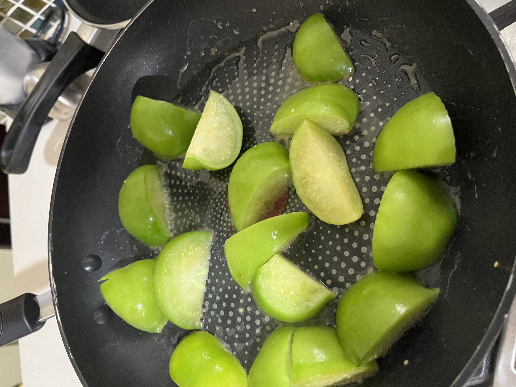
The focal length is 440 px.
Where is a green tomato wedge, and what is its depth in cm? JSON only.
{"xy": [379, 313], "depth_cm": 22.6}
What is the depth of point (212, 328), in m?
0.31
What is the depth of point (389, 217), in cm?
23.1
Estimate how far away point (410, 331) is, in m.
0.25
